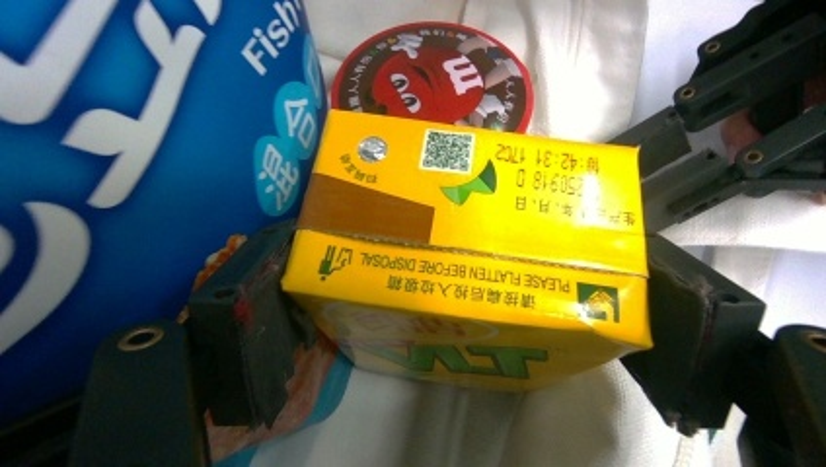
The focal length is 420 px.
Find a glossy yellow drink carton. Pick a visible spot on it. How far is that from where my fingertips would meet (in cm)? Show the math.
Where the fingertips would meet: at (450, 241), depth ≈ 11.2 cm
Glossy yellow drink carton: at (468, 271), depth ≈ 6.9 cm
Forward = object depth − fingertip depth = 6.9 − 11.2 = -4.3 cm
Right of the fingertips ≈ -0.1 cm
Down from the fingertips ≈ 0.4 cm
Distance = √(forward² + right² + down²) = √((-4.3)² + (-0.1)² + 0.4²) = 4.3 cm
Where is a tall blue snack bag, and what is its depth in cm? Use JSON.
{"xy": [164, 102], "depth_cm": 6.2}
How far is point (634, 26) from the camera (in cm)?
16.4
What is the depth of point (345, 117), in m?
0.08
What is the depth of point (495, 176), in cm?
7.5
